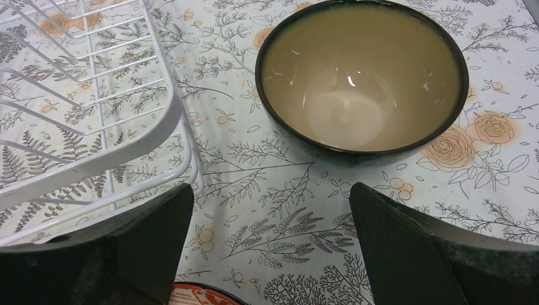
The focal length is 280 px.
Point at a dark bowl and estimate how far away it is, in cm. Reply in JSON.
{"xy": [414, 145], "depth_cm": 13.9}
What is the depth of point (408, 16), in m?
0.18
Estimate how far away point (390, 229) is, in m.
0.10
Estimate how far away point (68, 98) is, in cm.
26.5
